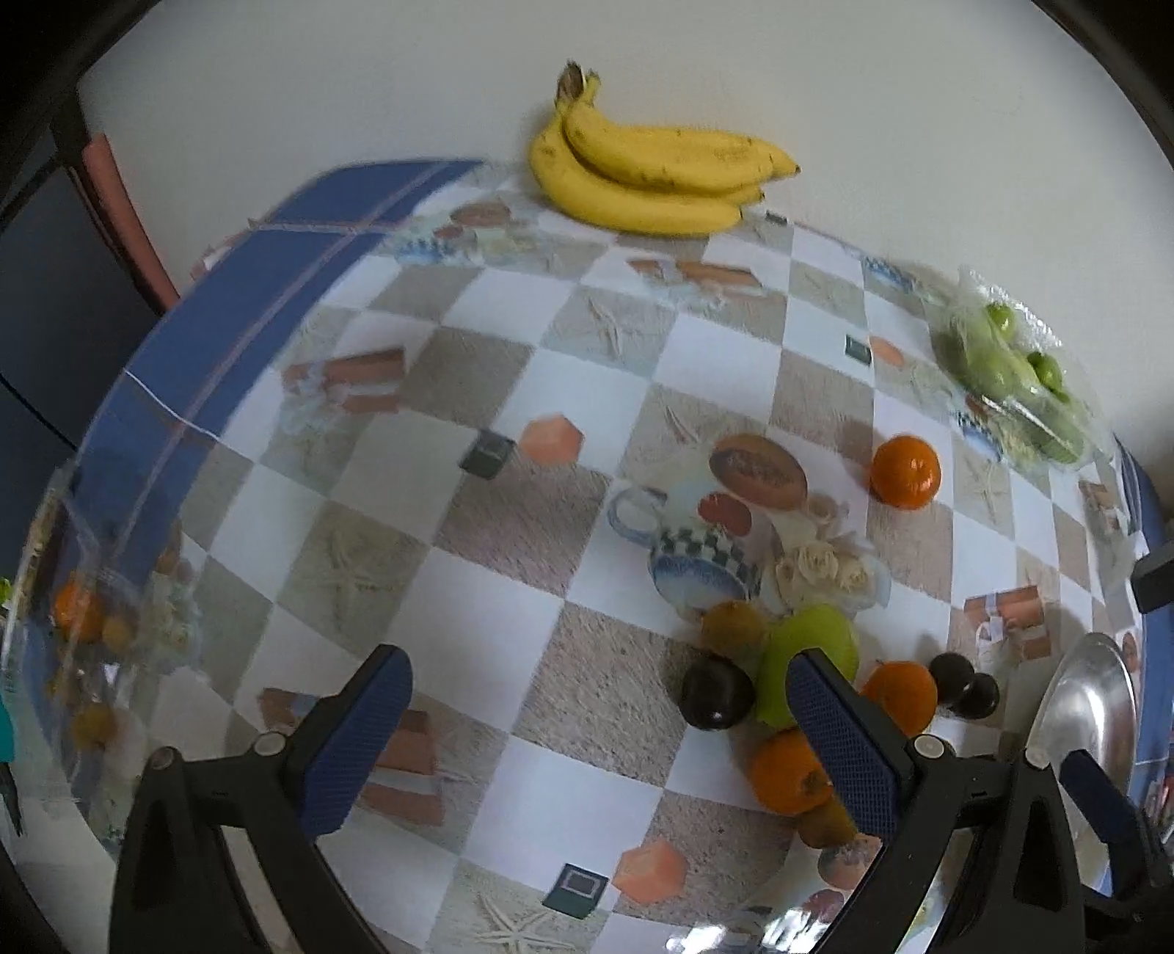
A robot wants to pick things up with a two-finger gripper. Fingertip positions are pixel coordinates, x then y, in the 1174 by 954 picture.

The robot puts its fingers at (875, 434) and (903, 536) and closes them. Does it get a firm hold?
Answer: Yes

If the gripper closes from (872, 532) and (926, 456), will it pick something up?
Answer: Yes

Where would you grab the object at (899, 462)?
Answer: [[863, 438], [926, 529]]

